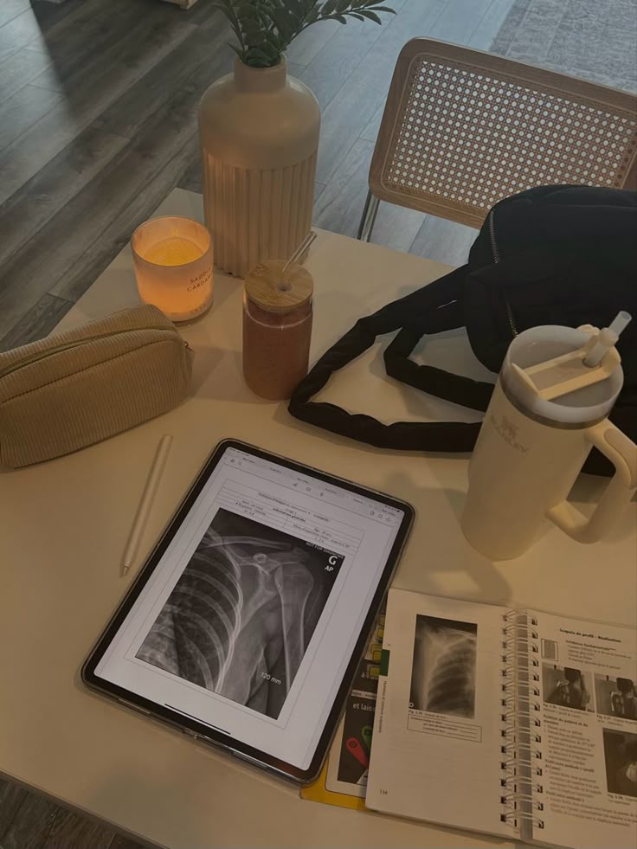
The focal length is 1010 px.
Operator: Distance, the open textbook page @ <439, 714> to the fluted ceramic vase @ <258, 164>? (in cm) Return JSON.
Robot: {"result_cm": 58.4}
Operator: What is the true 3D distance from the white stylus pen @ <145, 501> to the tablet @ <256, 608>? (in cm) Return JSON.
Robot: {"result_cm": 15.7}
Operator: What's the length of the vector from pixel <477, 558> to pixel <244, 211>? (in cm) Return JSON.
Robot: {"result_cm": 45.9}
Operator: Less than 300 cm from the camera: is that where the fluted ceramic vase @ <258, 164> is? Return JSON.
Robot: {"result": true}
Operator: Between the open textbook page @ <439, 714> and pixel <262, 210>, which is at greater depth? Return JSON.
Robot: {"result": "pixel <262, 210>"}
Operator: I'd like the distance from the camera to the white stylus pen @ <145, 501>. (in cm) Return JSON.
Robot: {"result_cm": 96.6}
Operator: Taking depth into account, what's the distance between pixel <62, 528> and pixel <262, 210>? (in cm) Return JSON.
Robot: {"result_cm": 41.2}
